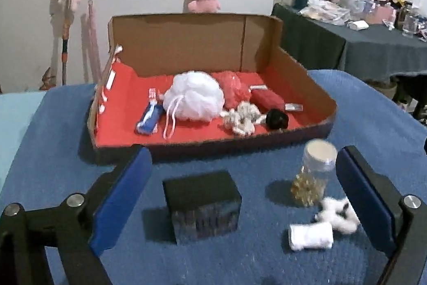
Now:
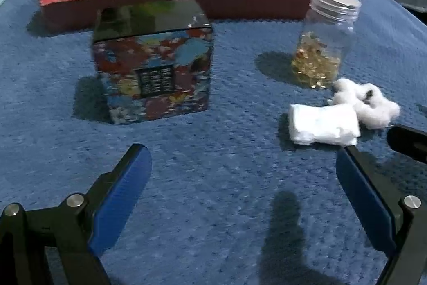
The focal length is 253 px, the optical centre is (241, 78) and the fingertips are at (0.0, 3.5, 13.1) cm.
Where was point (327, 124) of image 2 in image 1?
[312, 237]
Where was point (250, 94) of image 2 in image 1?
[263, 217]
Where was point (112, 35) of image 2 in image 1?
[182, 207]
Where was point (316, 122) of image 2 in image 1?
[305, 237]
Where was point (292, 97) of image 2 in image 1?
[290, 216]
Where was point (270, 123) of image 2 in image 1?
[276, 236]
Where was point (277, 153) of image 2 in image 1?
[281, 256]
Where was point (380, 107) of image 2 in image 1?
[351, 217]
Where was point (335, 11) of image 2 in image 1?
[317, 166]
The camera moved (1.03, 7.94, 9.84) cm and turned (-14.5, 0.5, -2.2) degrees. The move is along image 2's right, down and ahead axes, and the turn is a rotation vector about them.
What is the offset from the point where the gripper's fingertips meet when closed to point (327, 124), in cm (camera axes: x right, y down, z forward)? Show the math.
Same point in image 1: (312, 237)
Lens distortion: too large to triangulate
Estimated depth ≈ 15.9 cm
Right of the camera ≈ 5.7 cm
Down from the camera ≈ 3.0 cm
From the fingertips = (right, down, depth) - fingertips = (5.7, 3.0, 15.9) - (0.0, 3.5, 13.1) = (5.7, -0.5, 2.8) cm
Is that point where the fingertips would close? no
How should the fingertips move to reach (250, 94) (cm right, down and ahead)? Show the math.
Same point in image 1: (263, 217)
Lens distortion: too large to triangulate
Estimated depth ≈ 19.2 cm
Right of the camera = (x - centre x) × depth / focal length = (250 - 241) × 19.2 / 253 = 0.7 cm
Down from the camera = (y - centre y) × depth / focal length = (94 - 78) × 19.2 / 253 = 1.2 cm
From the fingertips = (right, down, depth) - fingertips = (0.7, 1.2, 19.2) - (0.0, 3.5, 13.1) = (0.7, -2.3, 6.1) cm
Is that point where the fingertips would close? no
